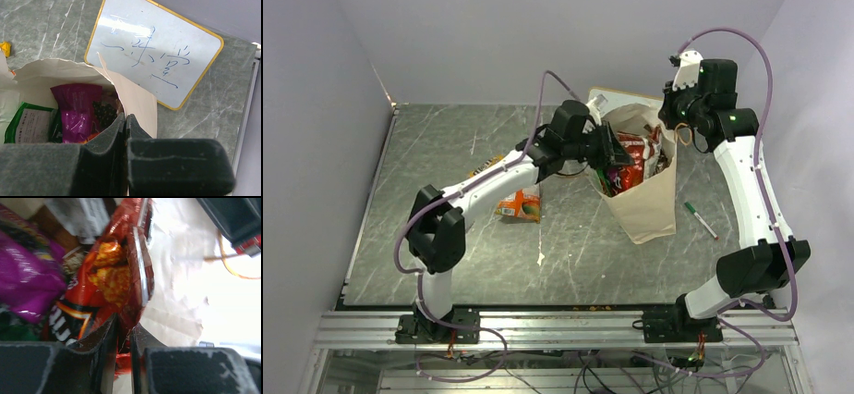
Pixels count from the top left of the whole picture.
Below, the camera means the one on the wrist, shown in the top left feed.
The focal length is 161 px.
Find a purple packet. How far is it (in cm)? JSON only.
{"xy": [77, 110], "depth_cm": 29.5}
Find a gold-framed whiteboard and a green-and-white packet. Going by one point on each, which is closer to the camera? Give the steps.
Gold-framed whiteboard: pixel (159, 44), depth ≈ 38.9 cm
Green-and-white packet: pixel (31, 124), depth ≈ 25.7 cm
Compare the depths: 25.7 < 38.9
Closer: green-and-white packet
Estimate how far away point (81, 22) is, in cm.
49.9
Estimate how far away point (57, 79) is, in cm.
28.4
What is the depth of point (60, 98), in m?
0.298
